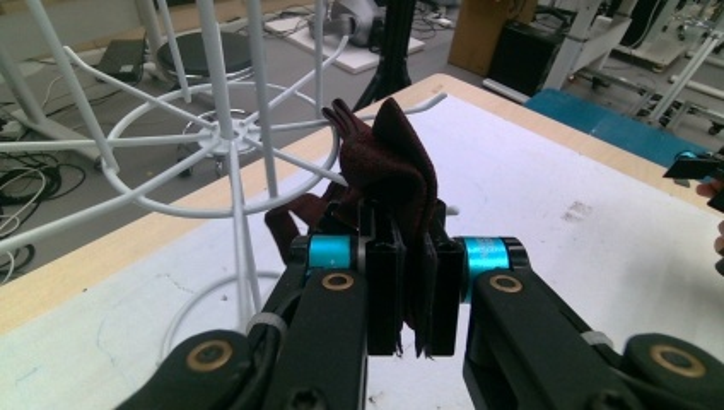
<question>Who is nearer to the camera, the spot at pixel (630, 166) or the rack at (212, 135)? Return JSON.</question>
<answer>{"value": "rack at (212, 135)"}</answer>
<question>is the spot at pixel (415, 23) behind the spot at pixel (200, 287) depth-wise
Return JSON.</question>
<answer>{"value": true}</answer>
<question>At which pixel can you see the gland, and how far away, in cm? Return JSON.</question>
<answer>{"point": null, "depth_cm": null}</answer>
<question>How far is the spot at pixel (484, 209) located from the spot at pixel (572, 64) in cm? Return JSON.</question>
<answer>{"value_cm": 184.0}</answer>
